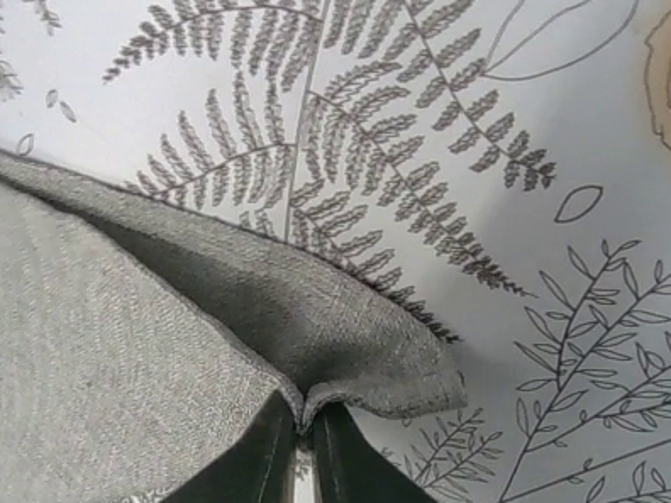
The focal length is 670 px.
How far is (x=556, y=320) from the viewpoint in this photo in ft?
0.424

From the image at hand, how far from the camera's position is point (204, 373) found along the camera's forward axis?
173mm

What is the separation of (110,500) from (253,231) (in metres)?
0.123

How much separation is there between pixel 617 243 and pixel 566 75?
0.099ft

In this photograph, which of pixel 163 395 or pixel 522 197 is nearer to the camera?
pixel 522 197

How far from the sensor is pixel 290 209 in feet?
0.478

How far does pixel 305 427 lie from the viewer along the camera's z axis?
15.8cm

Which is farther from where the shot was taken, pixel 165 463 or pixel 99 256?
pixel 165 463

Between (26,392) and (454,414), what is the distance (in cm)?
14.6

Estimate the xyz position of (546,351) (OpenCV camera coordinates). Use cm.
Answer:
(4.2, 2.0, 13.2)

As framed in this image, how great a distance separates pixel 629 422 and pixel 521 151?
5.8 centimetres

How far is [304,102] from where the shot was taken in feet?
0.445

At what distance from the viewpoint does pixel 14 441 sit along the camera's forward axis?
0.228 meters

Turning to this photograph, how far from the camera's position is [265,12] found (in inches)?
5.21

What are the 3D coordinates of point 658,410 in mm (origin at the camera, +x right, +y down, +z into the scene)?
(62, 31, 127)

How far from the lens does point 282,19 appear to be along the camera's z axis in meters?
0.131

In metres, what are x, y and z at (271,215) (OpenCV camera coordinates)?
(-0.014, -0.008, 0.148)

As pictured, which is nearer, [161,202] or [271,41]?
[271,41]

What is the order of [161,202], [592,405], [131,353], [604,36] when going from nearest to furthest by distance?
1. [604,36]
2. [592,405]
3. [161,202]
4. [131,353]

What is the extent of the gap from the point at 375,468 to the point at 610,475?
67 millimetres

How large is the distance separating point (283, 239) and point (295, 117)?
27 millimetres

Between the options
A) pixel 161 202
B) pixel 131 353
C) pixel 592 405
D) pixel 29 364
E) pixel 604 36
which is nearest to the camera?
pixel 604 36

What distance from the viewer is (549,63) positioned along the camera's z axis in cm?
11.4
